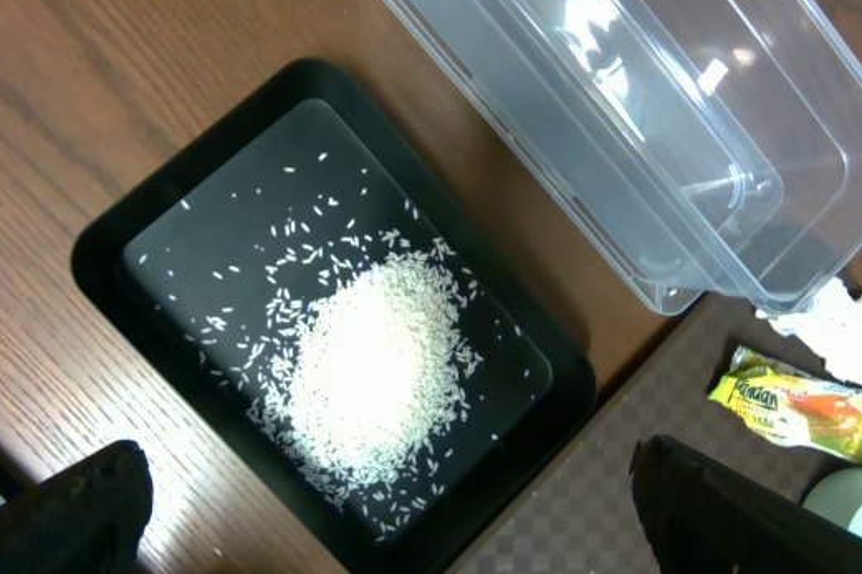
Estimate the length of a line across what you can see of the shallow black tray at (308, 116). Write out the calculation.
Physical size ≈ 29.2 cm
Opposite edges: (187, 148), (496, 513)
Apparent size = √((496 − 187)² + (513 − 148)²) = 478 px
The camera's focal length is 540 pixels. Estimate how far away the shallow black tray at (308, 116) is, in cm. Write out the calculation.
Distance = focal length × physical size / apparent size = 540 × 29.2 / 478 = 33.0 cm
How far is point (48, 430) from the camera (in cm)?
31.4
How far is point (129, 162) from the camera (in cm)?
32.4
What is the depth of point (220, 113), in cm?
33.2
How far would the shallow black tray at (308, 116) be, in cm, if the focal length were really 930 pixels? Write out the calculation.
Distance = focal length × physical size / apparent size = 930 × 29.2 / 478 = 56.8 cm
